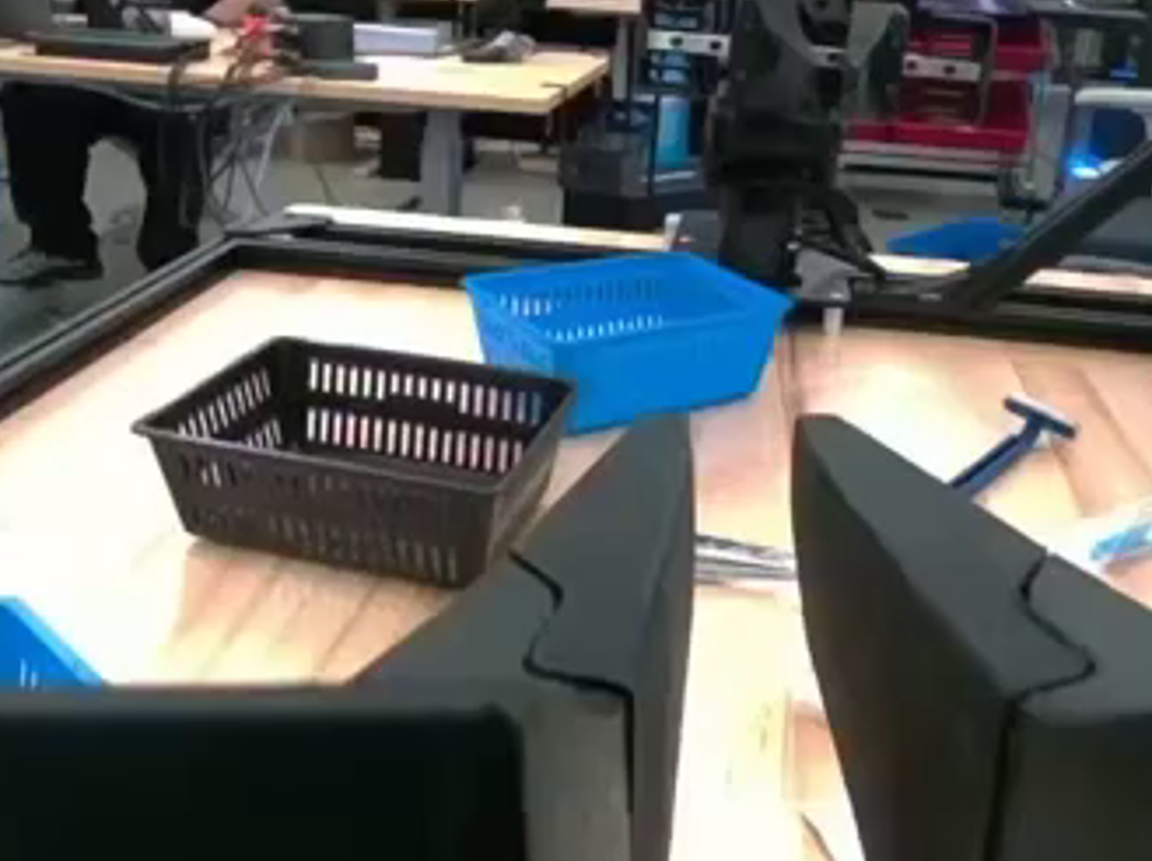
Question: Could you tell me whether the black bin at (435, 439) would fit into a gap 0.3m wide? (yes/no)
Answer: Yes.

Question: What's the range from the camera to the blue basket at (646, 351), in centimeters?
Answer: 57.3cm.

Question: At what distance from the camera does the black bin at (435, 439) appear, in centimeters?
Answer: 52.7cm.

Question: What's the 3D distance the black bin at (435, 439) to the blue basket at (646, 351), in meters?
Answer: 0.114m.

